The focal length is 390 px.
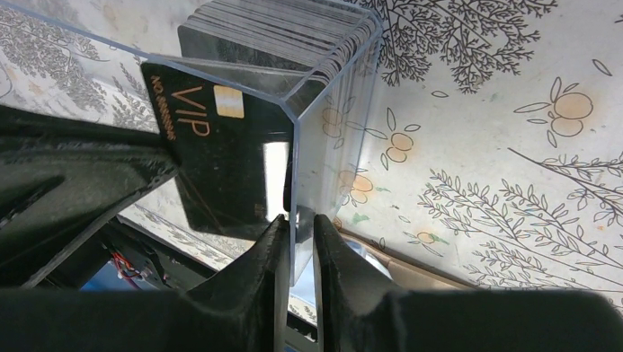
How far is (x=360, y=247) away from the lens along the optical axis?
0.220 meters

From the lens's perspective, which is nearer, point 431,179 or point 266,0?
point 266,0

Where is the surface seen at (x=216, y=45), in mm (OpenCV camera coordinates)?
(-29, -40, 119)

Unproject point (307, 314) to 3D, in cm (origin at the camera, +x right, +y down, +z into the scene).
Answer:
(-0.3, 11.9, 33.3)

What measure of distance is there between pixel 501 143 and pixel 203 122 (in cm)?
10.5

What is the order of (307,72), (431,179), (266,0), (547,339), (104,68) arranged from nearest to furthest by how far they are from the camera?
(547,339), (307,72), (266,0), (431,179), (104,68)

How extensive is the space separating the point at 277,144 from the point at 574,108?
3.67 inches

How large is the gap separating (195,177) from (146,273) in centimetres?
39.0

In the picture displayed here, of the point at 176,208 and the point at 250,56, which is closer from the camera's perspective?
the point at 250,56

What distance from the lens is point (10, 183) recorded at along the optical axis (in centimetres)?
10.4

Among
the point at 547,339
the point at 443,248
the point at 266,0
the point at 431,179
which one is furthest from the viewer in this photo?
the point at 443,248

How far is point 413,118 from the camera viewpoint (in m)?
0.153

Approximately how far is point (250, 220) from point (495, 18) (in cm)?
10.8

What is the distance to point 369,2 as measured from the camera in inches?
5.14

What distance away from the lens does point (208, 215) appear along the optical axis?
0.523 ft

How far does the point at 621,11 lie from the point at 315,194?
103 mm

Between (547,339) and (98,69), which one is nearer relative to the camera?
(547,339)

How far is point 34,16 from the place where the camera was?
0.722ft

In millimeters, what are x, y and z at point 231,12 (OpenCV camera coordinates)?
(-27, -55, 128)

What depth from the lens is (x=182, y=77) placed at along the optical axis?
0.367ft

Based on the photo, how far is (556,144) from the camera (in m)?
0.132

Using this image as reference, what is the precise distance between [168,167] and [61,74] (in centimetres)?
19.6

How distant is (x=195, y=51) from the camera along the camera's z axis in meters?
0.122
